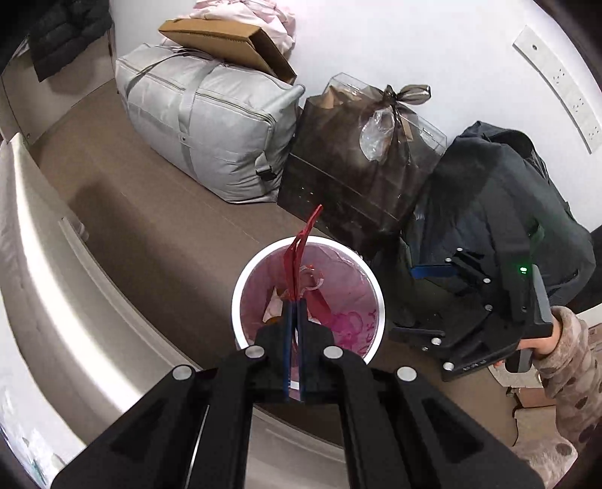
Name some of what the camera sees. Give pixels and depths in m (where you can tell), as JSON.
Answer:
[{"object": "dark backpack", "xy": [467, 178], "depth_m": 0.328}, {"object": "white trash bin", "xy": [373, 290], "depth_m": 0.400}, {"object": "grey storage bag", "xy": [203, 124], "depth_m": 0.393}, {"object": "cardboard box", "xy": [230, 43]}, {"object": "dark tied plastic bag", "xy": [354, 162], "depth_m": 0.458}]

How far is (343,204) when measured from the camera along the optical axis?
58.8 centimetres

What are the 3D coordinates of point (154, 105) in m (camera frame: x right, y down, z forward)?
(-0.355, -0.363, 0.406)

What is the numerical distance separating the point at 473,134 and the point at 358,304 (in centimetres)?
42.0

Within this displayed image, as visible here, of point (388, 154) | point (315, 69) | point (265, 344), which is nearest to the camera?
point (265, 344)

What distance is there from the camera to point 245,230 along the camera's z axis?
69.2 centimetres

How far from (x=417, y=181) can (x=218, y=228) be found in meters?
0.567

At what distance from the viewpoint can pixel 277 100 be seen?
0.363 meters

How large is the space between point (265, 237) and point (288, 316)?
1.990 feet

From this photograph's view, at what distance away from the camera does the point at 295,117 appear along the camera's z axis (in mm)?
459

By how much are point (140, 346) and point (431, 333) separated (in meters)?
0.407

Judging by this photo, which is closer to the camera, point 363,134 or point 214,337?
point 363,134

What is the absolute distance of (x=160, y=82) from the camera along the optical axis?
0.382 metres

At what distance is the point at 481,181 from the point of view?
11.38 inches

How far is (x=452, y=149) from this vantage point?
375mm

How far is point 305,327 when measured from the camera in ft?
0.306

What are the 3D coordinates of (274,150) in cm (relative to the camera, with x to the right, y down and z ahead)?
(-5.3, -22.7, 48.2)

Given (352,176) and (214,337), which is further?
(214,337)
